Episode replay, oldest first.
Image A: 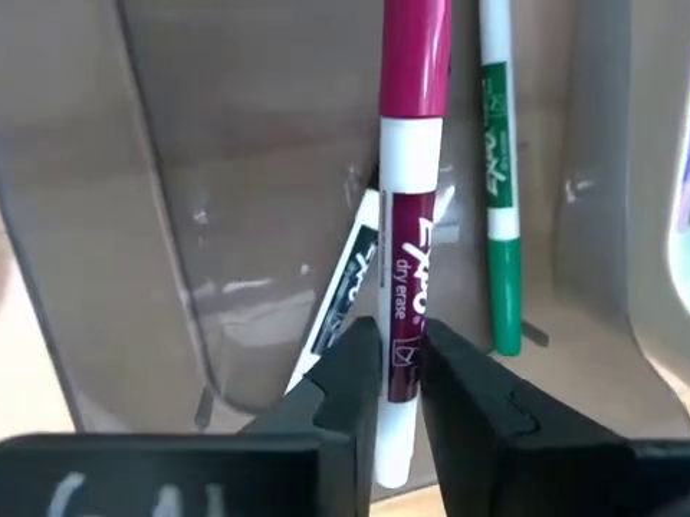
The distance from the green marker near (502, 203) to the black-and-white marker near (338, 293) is 66mm.
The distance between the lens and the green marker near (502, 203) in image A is 162mm.
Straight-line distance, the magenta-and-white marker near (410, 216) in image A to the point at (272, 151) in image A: 85mm.
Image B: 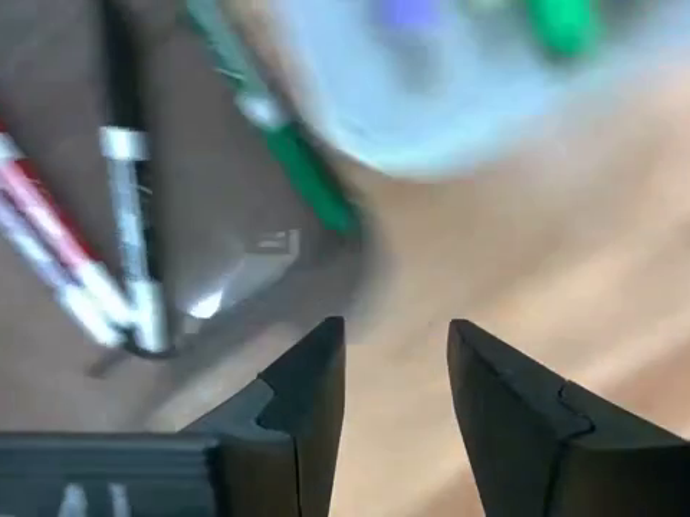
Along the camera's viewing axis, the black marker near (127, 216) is 186mm out.
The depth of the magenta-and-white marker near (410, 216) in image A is 82mm.
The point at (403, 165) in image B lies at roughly 187mm from the camera.
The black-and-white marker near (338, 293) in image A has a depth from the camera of 167mm.
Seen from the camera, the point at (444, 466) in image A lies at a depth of 84mm.
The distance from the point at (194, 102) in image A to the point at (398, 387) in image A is 108mm.
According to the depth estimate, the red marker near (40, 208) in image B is 191mm from the camera.
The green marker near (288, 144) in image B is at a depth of 180mm.
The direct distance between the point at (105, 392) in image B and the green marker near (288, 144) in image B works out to 138mm.
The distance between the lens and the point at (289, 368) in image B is 78mm.
